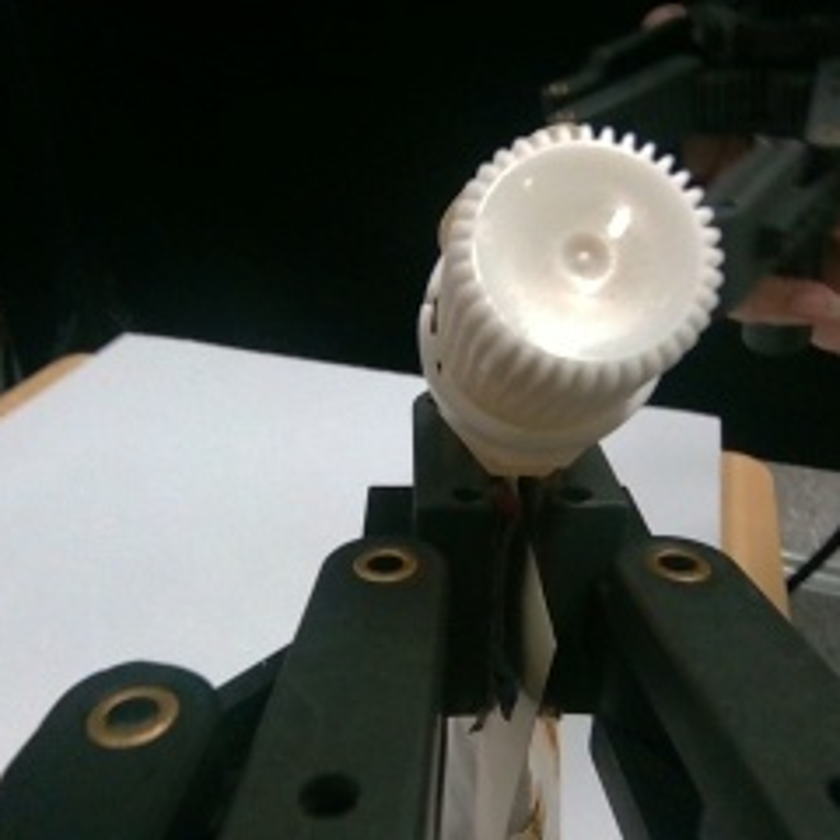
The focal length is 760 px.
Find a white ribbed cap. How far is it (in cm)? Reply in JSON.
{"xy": [568, 306], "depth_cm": 6.8}
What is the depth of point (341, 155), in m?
1.24
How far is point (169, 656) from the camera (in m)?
0.36
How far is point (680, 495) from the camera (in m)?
0.47
